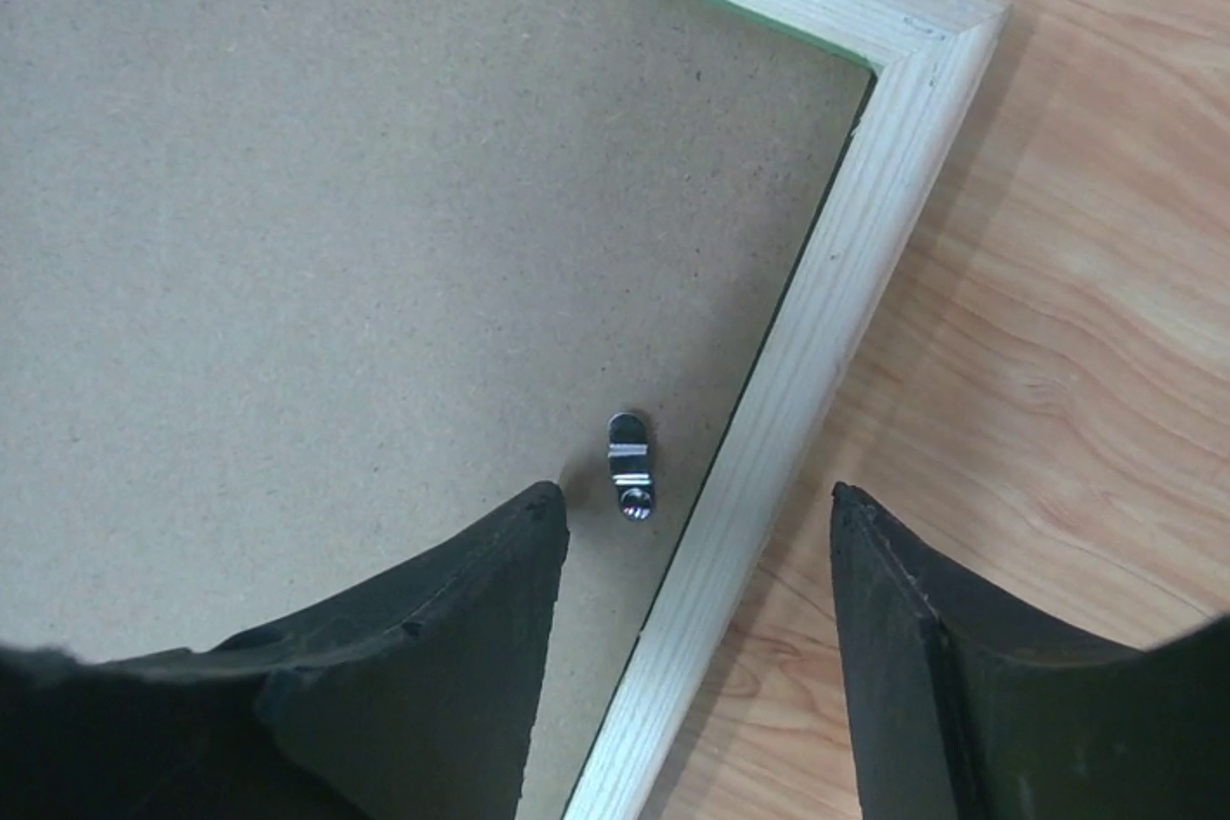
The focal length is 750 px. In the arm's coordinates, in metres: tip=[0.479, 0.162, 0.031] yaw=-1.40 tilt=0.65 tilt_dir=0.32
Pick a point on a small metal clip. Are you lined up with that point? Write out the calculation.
Small metal clip: at (631, 472)
Where the gripper would land if lowered vertically: (693, 490)
Offset right in the picture ≈ -0.012 m
Offset up in the picture ≈ 0.005 m
Picture right, in the arm's axes = (cos(yaw), sin(yaw)) = (cos(-1.40), sin(-1.40)) = (0.170, -0.985)
Picture up, in the arm's axes = (-sin(yaw), cos(yaw)) = (0.985, 0.170)
Move = offset right · picture right + offset up · picture up = -0.012 · (0.170, -0.985) + 0.005 · (0.985, 0.170) = (0.003, 0.013) m
New position = tip + move = (0.479, 0.162) + (0.003, 0.013) = (0.482, 0.175) m
Length of the move = √(0.003² + 0.013²) = 0.013 m
Lined up (within 0.02 m)? 0.013 < 0.02, so yes
